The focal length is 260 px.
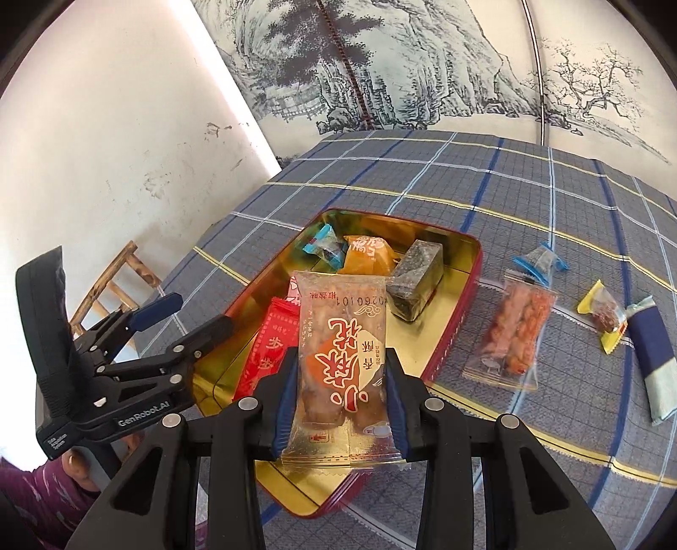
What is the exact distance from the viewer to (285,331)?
0.706ft

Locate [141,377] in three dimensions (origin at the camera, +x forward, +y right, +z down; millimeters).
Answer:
(116, -118, 54)

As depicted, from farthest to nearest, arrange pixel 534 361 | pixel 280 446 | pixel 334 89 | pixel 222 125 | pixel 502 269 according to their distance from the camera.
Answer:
pixel 222 125 → pixel 334 89 → pixel 502 269 → pixel 534 361 → pixel 280 446

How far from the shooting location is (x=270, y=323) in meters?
0.227

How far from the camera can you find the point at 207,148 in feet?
2.752

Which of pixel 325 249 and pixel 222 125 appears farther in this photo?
pixel 222 125

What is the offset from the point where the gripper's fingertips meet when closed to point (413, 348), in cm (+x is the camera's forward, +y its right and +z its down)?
(7.6, 6.0, 1.4)

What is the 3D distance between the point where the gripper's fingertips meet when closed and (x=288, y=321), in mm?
99

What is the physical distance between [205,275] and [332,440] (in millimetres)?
367

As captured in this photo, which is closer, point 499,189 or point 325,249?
point 325,249

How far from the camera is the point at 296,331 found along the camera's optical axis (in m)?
0.209

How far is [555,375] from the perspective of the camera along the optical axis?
0.141m

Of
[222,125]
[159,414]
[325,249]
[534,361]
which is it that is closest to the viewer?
[159,414]

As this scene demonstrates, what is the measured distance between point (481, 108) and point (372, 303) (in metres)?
0.641

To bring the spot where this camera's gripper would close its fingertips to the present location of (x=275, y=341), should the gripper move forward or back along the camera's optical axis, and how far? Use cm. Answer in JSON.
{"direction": "forward", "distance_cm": 8.7}

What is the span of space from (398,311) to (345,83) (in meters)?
0.708

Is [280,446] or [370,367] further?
[370,367]

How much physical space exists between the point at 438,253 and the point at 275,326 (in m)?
0.155

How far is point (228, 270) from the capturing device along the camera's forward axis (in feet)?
1.196

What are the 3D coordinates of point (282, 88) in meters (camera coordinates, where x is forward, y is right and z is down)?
(0.677, -0.192, -0.671)

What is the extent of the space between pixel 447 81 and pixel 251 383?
712mm

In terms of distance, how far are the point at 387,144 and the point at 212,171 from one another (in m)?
0.758

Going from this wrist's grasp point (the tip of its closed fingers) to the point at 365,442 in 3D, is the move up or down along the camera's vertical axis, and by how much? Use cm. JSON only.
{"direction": "down", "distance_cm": 2.9}

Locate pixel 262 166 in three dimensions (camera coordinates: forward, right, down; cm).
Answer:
(104.2, -34.5, -53.9)

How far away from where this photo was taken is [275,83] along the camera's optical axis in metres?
0.668

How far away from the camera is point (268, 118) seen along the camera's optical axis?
825mm

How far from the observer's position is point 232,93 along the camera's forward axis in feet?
2.537
